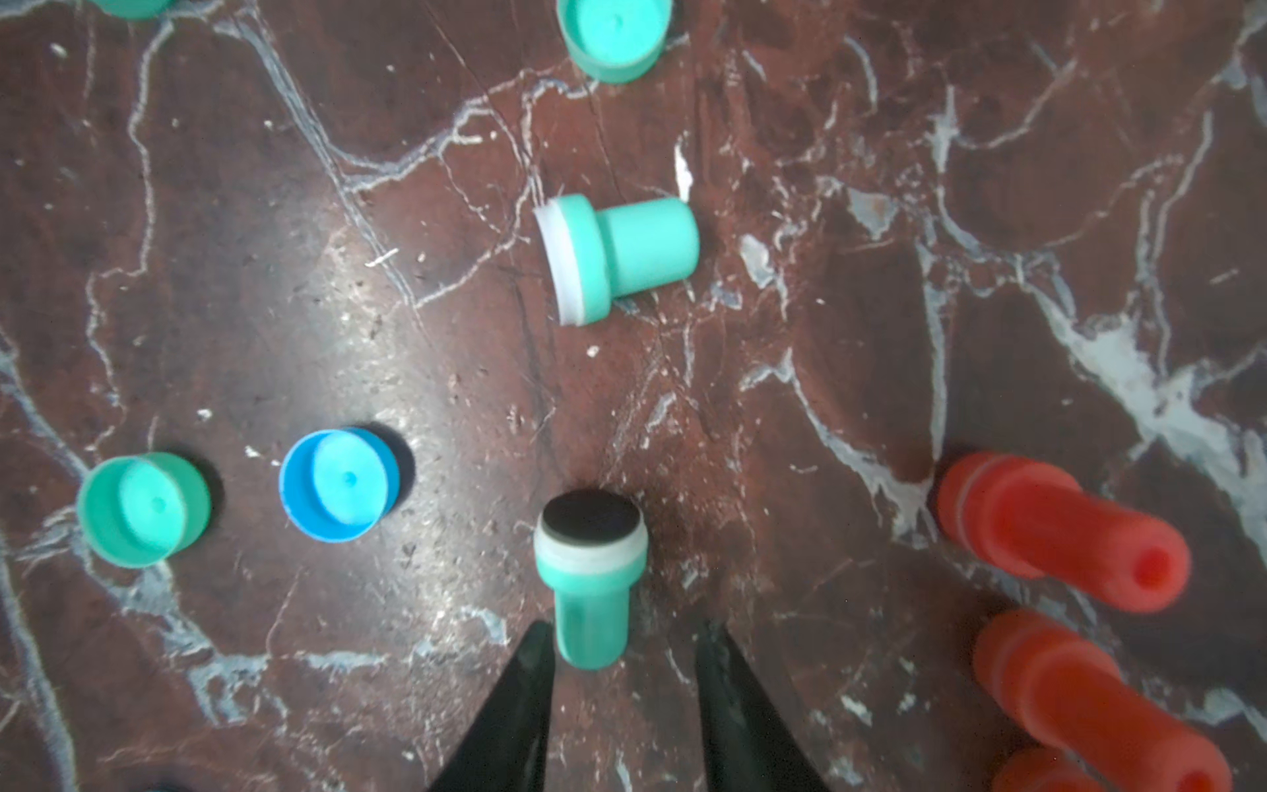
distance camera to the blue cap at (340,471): 11.6 centimeters
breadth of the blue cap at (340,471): 2.9 centimeters
